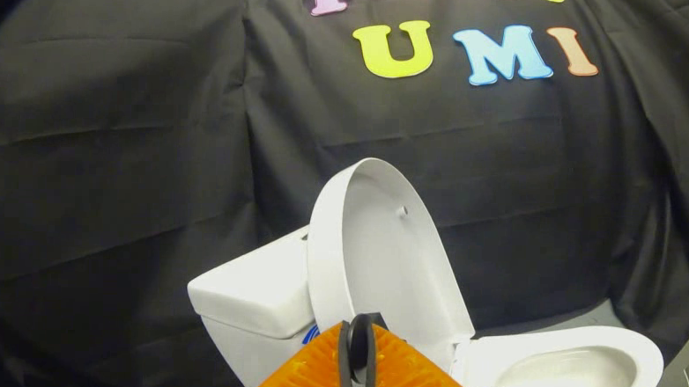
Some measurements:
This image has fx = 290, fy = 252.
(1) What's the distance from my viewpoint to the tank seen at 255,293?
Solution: Approximately 0.176 m.
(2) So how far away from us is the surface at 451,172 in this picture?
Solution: Approximately 1.016 m.
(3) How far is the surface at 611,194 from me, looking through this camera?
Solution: Approximately 0.834 m.
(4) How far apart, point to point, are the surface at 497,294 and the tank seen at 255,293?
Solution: Approximately 1.111 m.
